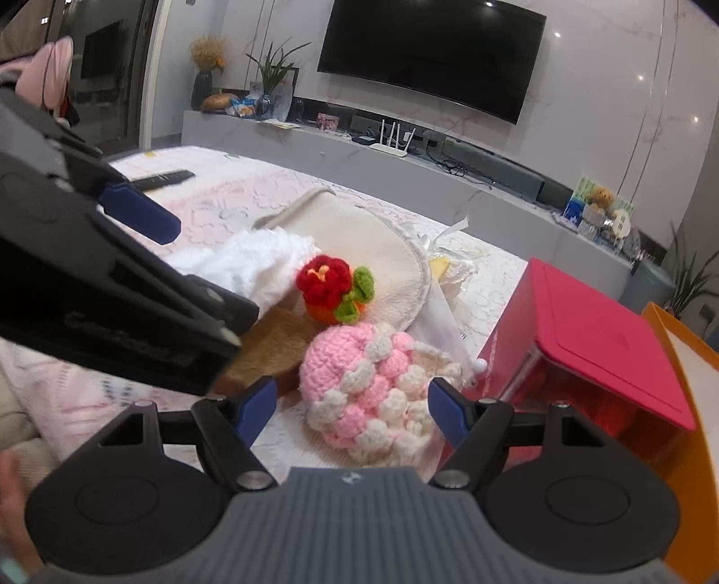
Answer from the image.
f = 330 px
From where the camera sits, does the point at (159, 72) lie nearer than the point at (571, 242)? no
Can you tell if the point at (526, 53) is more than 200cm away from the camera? no
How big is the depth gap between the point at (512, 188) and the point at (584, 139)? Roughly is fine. 36cm
